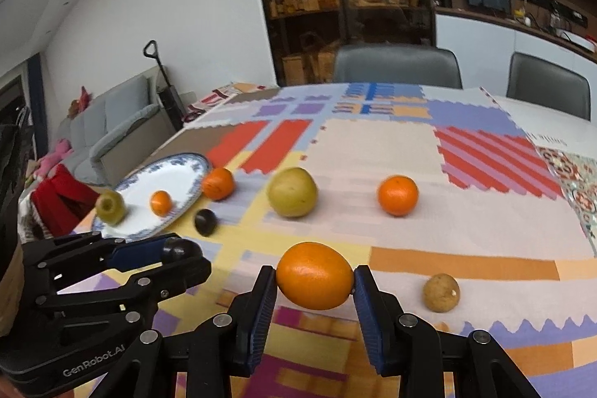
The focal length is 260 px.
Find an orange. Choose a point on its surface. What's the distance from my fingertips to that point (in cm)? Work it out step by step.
Where the fingertips would meet: pixel (316, 274), depth ≈ 12.9 cm
Orange: pixel (315, 276), depth ≈ 10.3 cm
Forward = object depth - fingertip depth = 10.3 - 12.9 = -2.6 cm
Right of the fingertips ≈ -0.1 cm
Down from the fingertips ≈ -0.7 cm
Total distance = √(forward² + right² + down²) = √((-2.6)² + (-0.1)² + (-0.7)²) = 2.7 cm
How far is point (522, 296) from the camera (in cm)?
14.7
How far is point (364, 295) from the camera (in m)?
0.09
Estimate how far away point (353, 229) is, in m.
0.23
